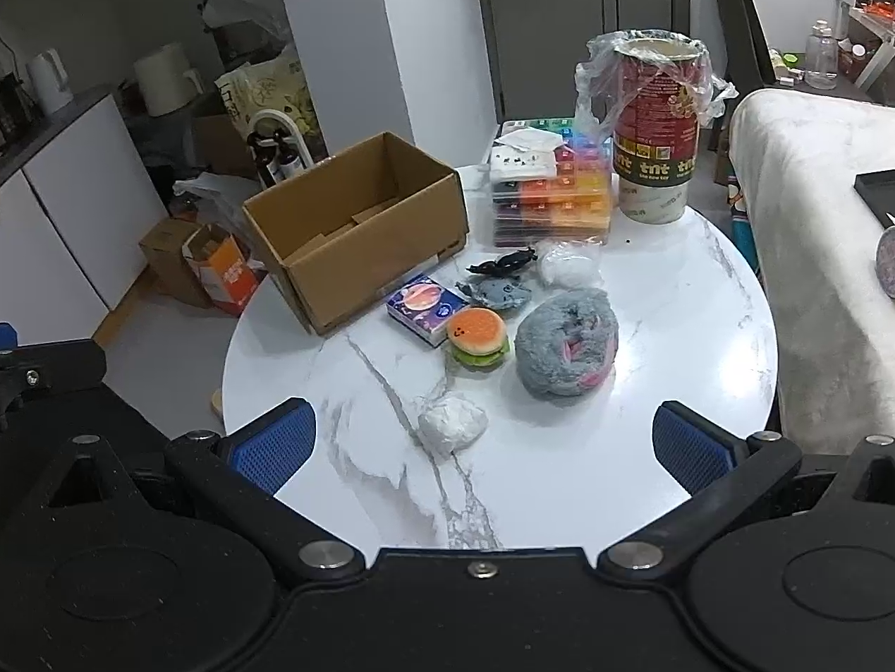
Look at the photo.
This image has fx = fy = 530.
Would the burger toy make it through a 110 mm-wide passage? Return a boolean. true
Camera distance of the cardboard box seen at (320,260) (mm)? The depth is 468 mm.
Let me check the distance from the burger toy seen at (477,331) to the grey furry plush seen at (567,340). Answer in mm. The distance is about 85 mm.
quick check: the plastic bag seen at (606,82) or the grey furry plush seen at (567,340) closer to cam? Going with the grey furry plush.
